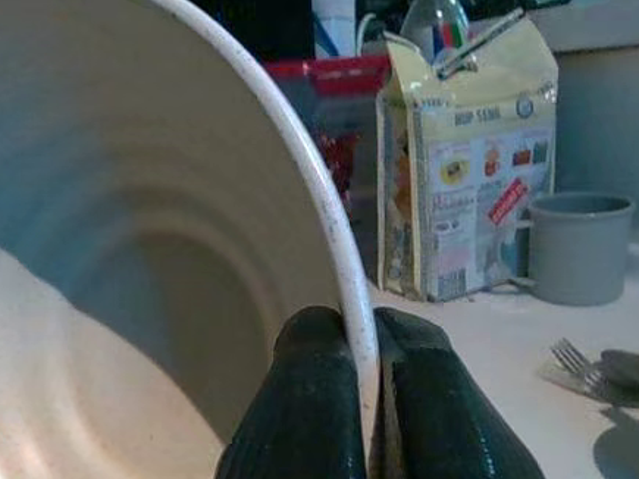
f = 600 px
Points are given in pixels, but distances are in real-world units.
Input: I want to know how far point [400, 62] is from point [144, 351].
Output: 40.9 centimeters
Input: I want to know how far the bowl @ [53, 296] is from point [313, 88].
Output: 46.7 centimeters
Input: I want to know how far point [47, 5] is from point [21, 296].
Output: 8.6 centimeters
Input: I want to know how far point [77, 87] is from point [224, 360].
Output: 7.0 centimeters
